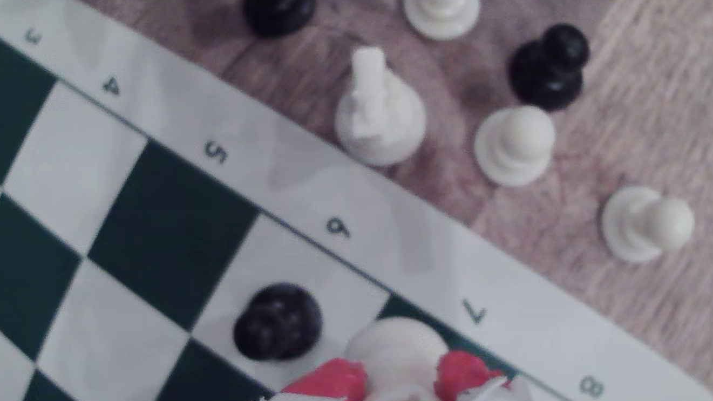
Find the depth of point [710, 281]. Reply in plain English. Answer: The depth of point [710, 281] is 148 mm.
quick q: point [500, 35] under 230 mm from the cam? Answer: yes
How far is point [605, 29] from me, looking through this camera? Reply in plain English. Answer: The camera sees point [605, 29] at a depth of 156 mm.
Find the depth of point [135, 8]. Reply in plain English. Answer: The camera depth at point [135, 8] is 170 mm.
Need depth of point [522, 103] from the camera. Reply in plain English. Answer: Point [522, 103] lies at roughly 156 mm from the camera.
depth from camera for point [544, 236]
Reply in plain English. Answer: The z-distance from the camera to point [544, 236] is 154 mm.
what is distance of point [250, 110] to the camera
Reply in plain English. Answer: Point [250, 110] has a depth from the camera of 163 mm.
